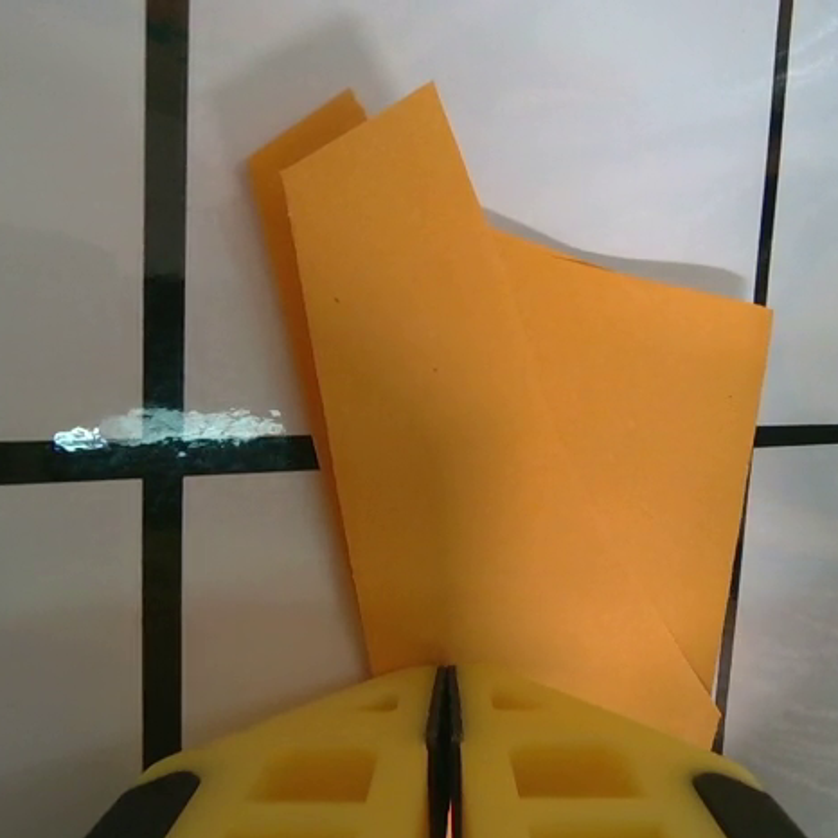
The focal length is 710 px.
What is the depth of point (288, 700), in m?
0.082
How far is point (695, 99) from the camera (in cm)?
10.9
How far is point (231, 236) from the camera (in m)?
0.072
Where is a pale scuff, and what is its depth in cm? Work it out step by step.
Pixel: (168, 428)
Opposite edges: (61, 432), (280, 420)
Apparent span = √((280 - 61)² + (432 - 420)²) = 219 px
Physical span ≈ 2.1 cm
Distance from the camera = focal length · physical span / apparent span = 710 · 2.1 / 219 = 6.8 cm
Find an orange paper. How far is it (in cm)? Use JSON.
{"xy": [527, 450], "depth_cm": 9.3}
